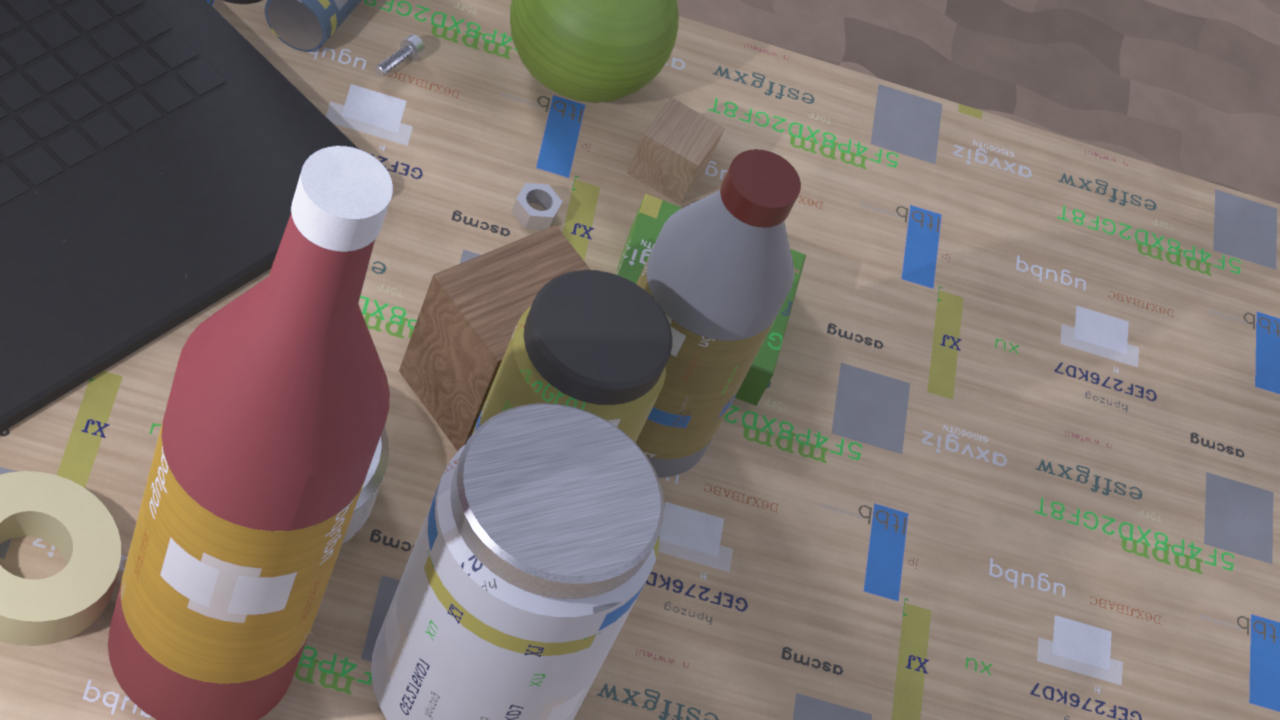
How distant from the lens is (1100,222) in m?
1.44

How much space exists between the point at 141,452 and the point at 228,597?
0.17 m

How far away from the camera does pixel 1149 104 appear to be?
2452 mm

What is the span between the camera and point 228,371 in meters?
0.99

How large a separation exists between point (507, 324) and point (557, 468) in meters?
0.15

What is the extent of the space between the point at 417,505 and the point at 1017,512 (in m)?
0.28

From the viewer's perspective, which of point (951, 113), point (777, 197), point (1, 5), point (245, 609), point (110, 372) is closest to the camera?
point (245, 609)

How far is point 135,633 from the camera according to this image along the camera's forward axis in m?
1.11

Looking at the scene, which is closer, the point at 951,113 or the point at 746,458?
the point at 746,458

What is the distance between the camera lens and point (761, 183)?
1.16 m

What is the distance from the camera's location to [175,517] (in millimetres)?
1041

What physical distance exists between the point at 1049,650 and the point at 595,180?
12.09 inches

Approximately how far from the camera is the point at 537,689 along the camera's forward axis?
1108 millimetres

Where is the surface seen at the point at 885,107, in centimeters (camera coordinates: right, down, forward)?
(12.3, -12.7, 145.0)

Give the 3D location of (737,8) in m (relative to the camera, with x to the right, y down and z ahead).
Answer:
(0.080, -0.290, 2.383)

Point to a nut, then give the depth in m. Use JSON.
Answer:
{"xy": [540, 198], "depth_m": 1.347}

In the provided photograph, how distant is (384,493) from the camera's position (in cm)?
123.2

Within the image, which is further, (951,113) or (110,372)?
(951,113)
